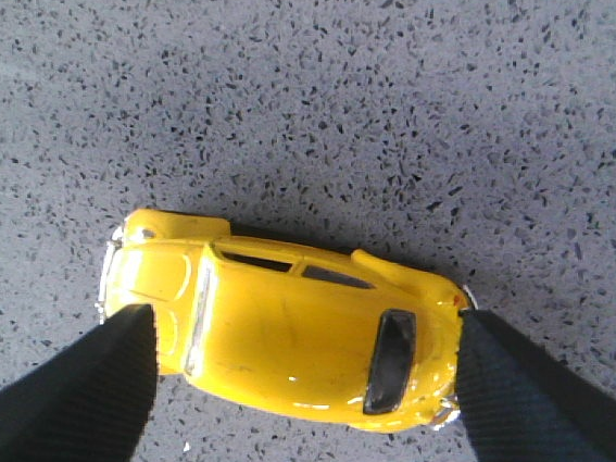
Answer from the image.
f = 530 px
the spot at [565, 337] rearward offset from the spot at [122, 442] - 6.0 cm
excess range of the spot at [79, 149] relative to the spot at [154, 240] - 3.3 cm
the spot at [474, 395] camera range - 11.0 cm
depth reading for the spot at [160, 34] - 17.6 cm
